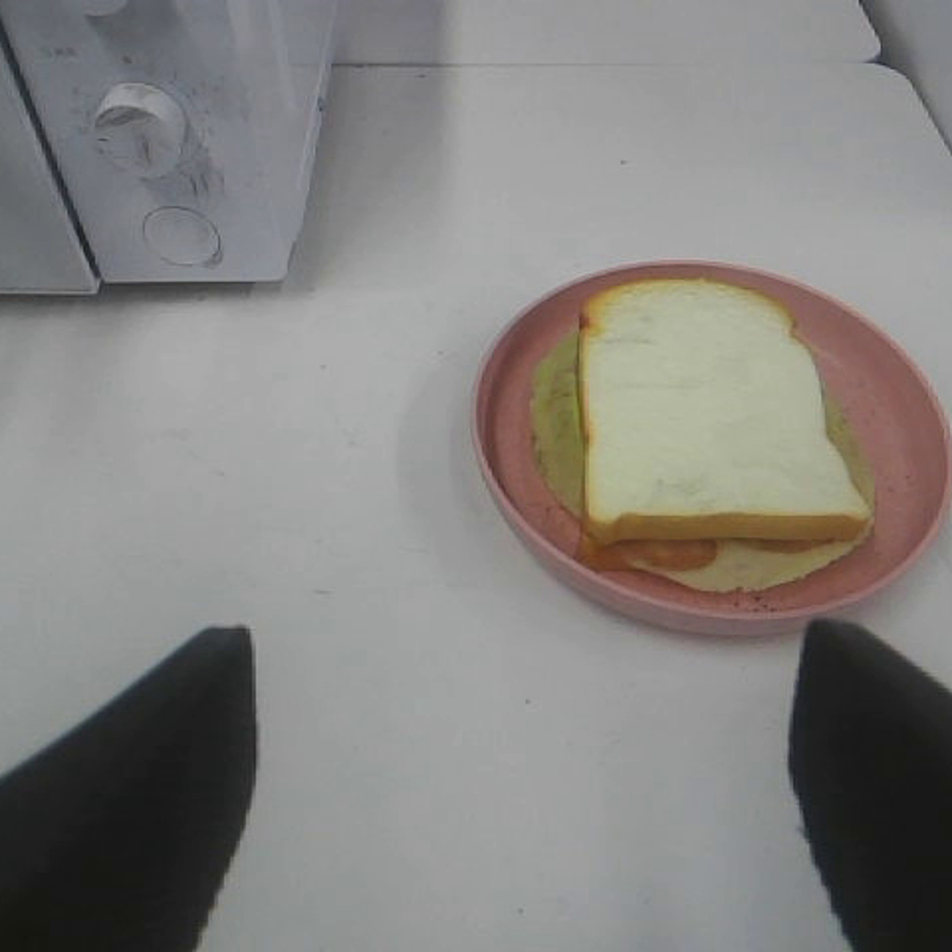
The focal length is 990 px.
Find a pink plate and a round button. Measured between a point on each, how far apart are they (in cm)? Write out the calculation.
Pink plate: pixel (889, 401), depth ≈ 46.1 cm
Round button: pixel (179, 237), depth ≈ 48.6 cm
Gap across the image ≈ 34.7 cm
Depth gap = 48.6 - 46.1 = 2.5 cm
Straight-line distance = sqrt(gap across the image^2 + depth gap^2) = sqrt(34.7^2 + 2.5^2) = 34.8 cm
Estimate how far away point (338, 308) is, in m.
0.523
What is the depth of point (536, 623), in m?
0.402
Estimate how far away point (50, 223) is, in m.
0.479
